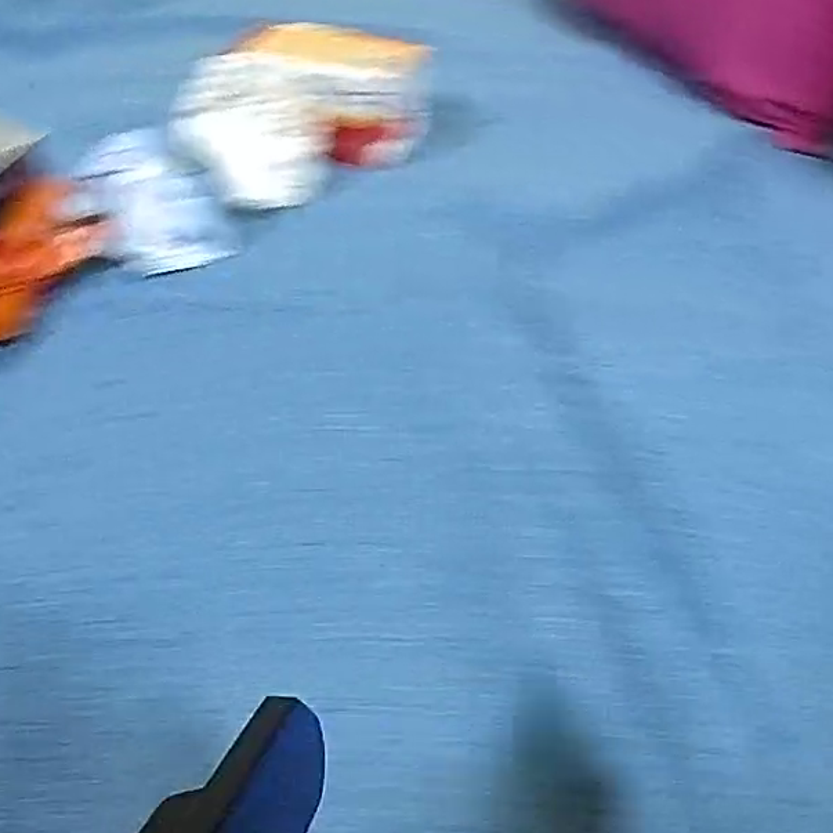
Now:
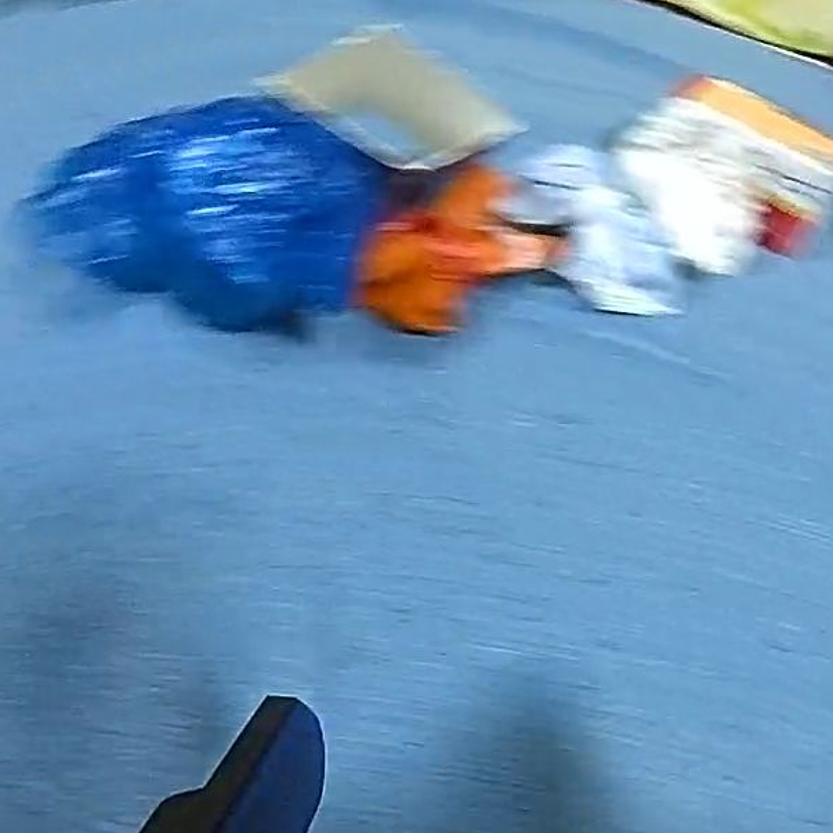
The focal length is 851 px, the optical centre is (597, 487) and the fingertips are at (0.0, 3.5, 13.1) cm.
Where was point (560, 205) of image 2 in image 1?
[108, 191]
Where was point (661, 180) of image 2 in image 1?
[214, 136]
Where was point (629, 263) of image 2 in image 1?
[174, 223]
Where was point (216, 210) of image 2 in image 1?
out of view
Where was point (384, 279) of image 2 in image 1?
out of view
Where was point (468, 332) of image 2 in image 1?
[38, 331]
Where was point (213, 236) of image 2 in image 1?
out of view
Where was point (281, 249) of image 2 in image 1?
out of view
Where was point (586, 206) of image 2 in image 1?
[131, 184]
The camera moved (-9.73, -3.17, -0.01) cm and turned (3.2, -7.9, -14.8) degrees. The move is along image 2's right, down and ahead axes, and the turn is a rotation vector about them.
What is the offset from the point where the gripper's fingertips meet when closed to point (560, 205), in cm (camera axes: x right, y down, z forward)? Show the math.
Same point in image 1: (108, 191)
Lens distortion: too large to triangulate
Depth by eye ≈ 29.0 cm
Right of the camera ≈ -1.3 cm
Down from the camera ≈ -10.0 cm
From the fingertips = (right, down, depth) - fingertips = (-1.3, -10.0, 29.0) - (0.0, 3.5, 13.1) = (-1.3, -13.5, 15.9) cm
If I closed now, would that point be between the fingertips? no
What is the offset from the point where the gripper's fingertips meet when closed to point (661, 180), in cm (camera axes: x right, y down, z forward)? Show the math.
Same point in image 1: (214, 136)
Lens distortion: too large to triangulate
Depth by eye ≈ 32.4 cm
Right of the camera ≈ 2.5 cm
Down from the camera ≈ -12.3 cm
From the fingertips = (right, down, depth) - fingertips = (2.5, -12.3, 32.4) - (0.0, 3.5, 13.1) = (2.5, -15.8, 19.3) cm
If I closed now, would that point be between the fingertips? no
